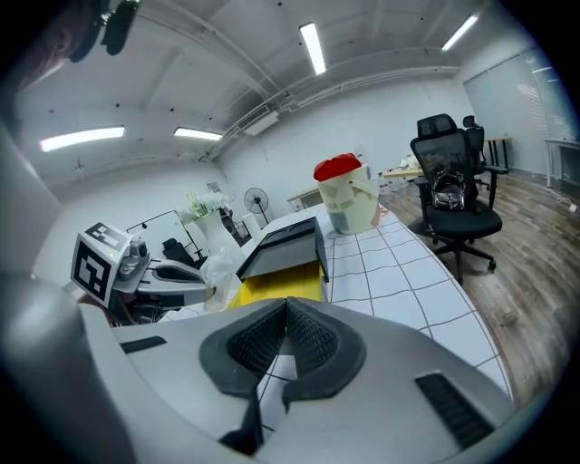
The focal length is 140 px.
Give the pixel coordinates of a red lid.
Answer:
(337, 167)

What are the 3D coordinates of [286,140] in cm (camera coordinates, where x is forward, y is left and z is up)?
(339.1, 7.4, 249.7)

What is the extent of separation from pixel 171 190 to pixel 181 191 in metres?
0.284

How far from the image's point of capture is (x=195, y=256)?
9.472ft

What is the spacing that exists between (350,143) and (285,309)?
12.881 ft

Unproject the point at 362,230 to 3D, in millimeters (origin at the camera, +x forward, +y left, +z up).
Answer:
(392, -226, -2)

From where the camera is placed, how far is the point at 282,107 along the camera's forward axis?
274.0 centimetres

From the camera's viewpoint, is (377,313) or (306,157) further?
(306,157)

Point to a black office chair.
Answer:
(453, 182)

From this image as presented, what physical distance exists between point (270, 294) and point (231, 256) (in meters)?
0.159

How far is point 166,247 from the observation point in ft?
7.097

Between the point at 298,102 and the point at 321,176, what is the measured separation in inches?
147.20

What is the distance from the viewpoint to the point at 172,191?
8.977ft

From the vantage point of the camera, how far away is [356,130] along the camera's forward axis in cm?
275.5

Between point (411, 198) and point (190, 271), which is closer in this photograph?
point (190, 271)

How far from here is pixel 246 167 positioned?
4054 mm

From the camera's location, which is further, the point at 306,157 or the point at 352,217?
the point at 306,157

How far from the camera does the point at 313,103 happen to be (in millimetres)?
2812

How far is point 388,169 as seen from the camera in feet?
9.296
